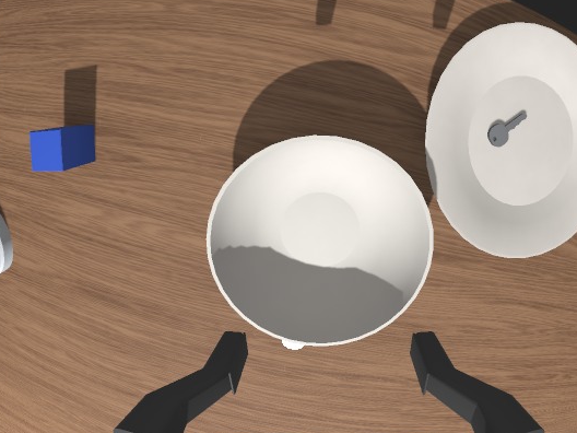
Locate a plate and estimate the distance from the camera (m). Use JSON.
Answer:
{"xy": [537, 155], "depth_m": 0.246}

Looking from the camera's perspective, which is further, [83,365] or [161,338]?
[83,365]

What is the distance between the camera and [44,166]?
0.792ft

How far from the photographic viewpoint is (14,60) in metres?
0.264

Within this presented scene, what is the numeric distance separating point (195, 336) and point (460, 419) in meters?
0.343

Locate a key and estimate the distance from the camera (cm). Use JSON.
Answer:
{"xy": [503, 130], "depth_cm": 24.0}

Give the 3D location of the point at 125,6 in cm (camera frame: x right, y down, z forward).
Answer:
(-15.0, -18.3, 24.3)

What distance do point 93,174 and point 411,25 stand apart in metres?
0.309

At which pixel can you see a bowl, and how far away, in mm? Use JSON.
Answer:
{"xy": [319, 241], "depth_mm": 287}

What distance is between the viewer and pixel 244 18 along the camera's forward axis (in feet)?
0.792

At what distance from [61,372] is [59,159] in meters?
0.335

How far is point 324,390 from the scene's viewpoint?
344 mm

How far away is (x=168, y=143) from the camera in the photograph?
27.8 centimetres

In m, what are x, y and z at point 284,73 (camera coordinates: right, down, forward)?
(-0.005, -0.111, 0.253)

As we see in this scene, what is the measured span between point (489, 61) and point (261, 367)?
1.180ft

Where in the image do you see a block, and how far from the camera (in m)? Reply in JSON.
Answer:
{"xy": [62, 148], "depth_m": 0.238}

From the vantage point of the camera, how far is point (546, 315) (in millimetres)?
297

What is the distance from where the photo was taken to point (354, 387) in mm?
340

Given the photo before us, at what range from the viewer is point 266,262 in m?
0.290
